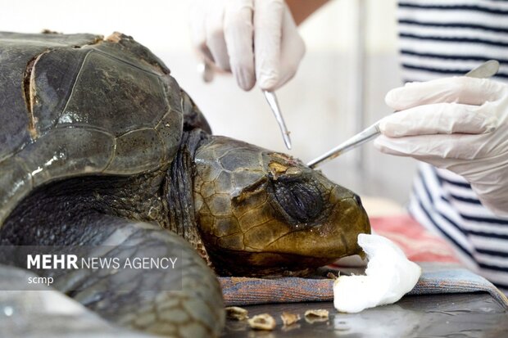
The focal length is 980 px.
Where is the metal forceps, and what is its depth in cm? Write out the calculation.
Pixel: (374, 128)
Endpoints: (309, 166), (497, 63)
Size in the image = √((497 − 309)² + (166 − 63)²) = 214 px
Physical size ≈ 13.5 cm
Distance from the camera = focal length × physical size / size in the image = 980 × 13.5 / 214 = 61.8 cm
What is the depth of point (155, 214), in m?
0.546
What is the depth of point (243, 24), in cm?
71.8
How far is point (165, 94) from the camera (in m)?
0.556
